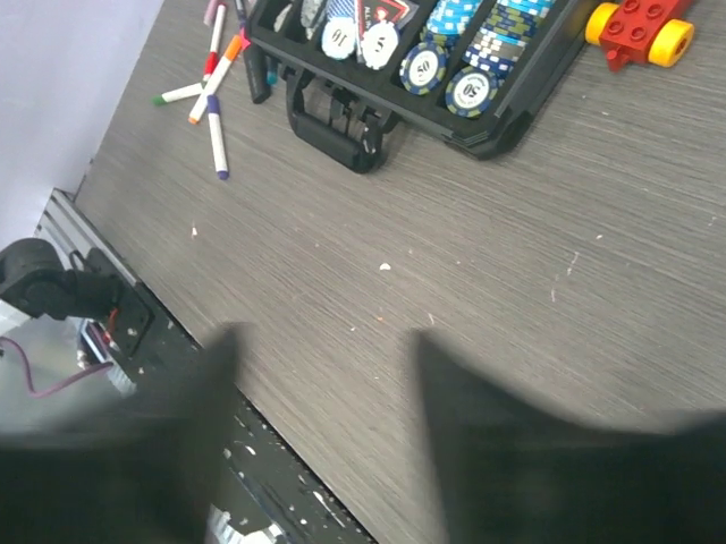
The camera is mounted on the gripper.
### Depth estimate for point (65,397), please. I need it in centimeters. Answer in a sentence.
The distance from the camera to point (65,397) is 69.9 cm.

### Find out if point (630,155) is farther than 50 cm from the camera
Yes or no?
No.

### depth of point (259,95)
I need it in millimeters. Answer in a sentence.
Seen from the camera, point (259,95) lies at a depth of 563 mm.

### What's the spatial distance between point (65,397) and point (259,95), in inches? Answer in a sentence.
Point (65,397) and point (259,95) sit about 20.7 in from each other.

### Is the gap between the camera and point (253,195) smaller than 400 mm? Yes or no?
No.

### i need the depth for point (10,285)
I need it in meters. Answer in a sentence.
Measured from the camera, point (10,285) is 0.523 m away.

